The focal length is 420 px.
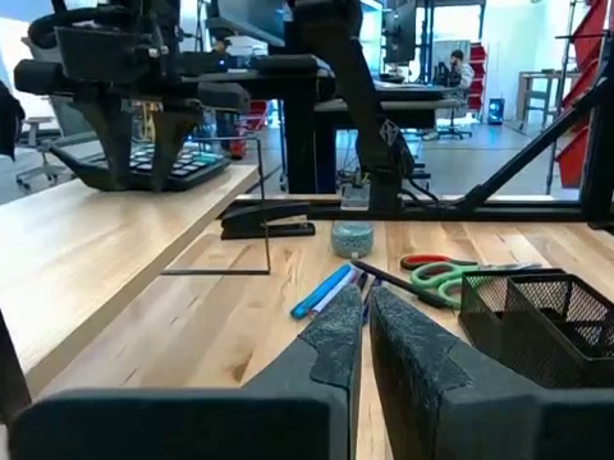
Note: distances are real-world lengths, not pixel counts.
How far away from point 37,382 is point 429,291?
0.385m

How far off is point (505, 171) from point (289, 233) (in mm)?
392

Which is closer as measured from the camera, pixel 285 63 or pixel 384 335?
pixel 384 335

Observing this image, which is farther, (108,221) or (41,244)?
(108,221)

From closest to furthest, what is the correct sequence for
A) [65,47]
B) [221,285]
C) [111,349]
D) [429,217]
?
[65,47] → [111,349] → [221,285] → [429,217]

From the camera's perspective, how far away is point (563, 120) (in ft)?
2.179

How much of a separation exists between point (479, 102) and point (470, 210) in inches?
170.64

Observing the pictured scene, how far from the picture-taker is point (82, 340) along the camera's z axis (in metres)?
0.214

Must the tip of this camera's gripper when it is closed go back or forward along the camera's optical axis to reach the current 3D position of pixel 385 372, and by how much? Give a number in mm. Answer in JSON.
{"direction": "back", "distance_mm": 25}

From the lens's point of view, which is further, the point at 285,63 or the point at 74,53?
the point at 285,63

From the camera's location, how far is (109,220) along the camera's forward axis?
34.5cm

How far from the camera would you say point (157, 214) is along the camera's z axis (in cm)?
35.6

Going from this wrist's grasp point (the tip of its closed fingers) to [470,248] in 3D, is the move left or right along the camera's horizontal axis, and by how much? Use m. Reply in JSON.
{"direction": "right", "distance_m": 0.231}

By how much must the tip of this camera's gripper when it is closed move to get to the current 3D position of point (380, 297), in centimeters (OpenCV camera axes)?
(0.1, -0.4, -1.2)

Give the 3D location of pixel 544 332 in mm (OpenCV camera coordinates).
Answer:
(167, 73, 281)

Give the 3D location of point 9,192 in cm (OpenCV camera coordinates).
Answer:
(-250.4, -31.8, 360.7)

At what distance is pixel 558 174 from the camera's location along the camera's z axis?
2.652 meters

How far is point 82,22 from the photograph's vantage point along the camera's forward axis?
336mm

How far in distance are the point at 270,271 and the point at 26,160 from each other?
4000mm

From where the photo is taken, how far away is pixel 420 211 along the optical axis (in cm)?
74.0

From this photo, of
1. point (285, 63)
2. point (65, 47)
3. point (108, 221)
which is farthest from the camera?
point (285, 63)

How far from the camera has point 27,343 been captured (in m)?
0.198

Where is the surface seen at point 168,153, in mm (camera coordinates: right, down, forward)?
(-122, -67, 372)

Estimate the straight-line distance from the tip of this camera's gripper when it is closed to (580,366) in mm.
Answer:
212

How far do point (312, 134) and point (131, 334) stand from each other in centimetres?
72.7

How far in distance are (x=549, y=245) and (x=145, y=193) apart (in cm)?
56.6

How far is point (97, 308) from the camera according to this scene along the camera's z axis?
224mm
